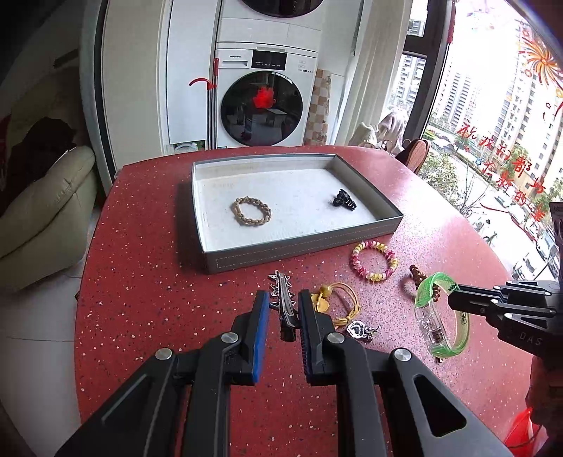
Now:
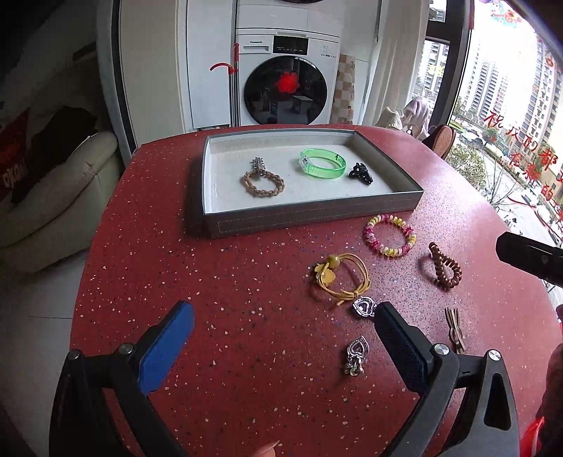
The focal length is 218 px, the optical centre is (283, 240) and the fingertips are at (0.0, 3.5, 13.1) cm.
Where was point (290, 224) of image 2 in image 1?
[282, 256]
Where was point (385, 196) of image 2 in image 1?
[369, 225]
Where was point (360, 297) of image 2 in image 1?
[352, 321]
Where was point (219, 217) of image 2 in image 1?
[217, 254]
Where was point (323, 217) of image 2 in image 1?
[312, 248]
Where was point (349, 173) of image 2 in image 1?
[333, 200]
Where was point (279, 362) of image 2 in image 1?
[287, 386]
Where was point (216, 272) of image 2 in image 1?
[218, 307]
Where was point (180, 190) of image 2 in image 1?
[169, 219]
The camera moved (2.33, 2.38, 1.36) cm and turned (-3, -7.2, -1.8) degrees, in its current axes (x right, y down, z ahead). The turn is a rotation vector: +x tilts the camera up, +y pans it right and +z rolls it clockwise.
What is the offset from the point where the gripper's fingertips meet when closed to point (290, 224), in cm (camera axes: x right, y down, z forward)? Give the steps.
Match in image 1: (282, 256)
Lens distortion: small
With the camera's turn undone = (282, 256) rotated by (3, 7.2, 1.8) degrees = (309, 245)
Shift in y = 245 - 224 = 21 px
Pixels from centre = 245 - 240 = 5 px
Depth = (focal length * move down - pixels from centre * move ahead) / shift = (218 * 2.38 - 5 * 1.36) / 21 = (518.84 - 6.8) / 21 = 512.04 / 21 = 24.4 cm
Right of the camera = (x - centre x) * depth / focal length = (290 - 283) * 24.4 / 218 = 0.8 cm
Down from the camera = (y - centre y) * depth / focal length = (224 - 240) * 24.4 / 218 = -1.8 cm
Offset = (right, down, depth) - fingertips = (0.8, -1.8, 24.4) - (0.0, 3.5, 13.1) = (0.8, -5.3, 11.3) cm
Between the fingers? no
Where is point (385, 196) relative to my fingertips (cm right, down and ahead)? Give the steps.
Match in image 1: (369, 225)
Lens distortion: too large to triangulate
Estimated depth ~ 24.2 cm
Right of the camera ~ 12.5 cm
Down from the camera ~ -5.4 cm
Offset = (right, down, depth) - fingertips = (12.5, -5.4, 24.2) - (0.0, 3.5, 13.1) = (12.5, -8.9, 11.1) cm
Between the fingers? no
